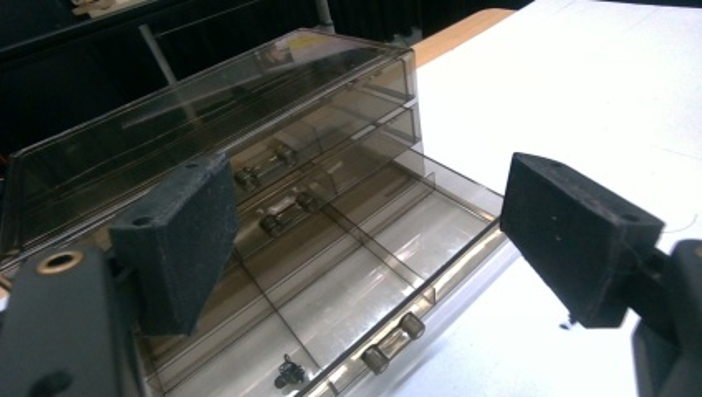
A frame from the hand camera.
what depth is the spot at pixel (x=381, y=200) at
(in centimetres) 27.6 cm.
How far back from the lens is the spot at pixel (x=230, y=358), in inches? 8.1 in.
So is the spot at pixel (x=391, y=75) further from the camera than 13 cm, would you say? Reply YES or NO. YES.
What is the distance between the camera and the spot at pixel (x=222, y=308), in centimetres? 23.1 cm.
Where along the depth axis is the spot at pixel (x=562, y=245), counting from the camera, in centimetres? 8.3 cm.
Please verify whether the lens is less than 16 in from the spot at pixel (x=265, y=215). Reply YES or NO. YES.
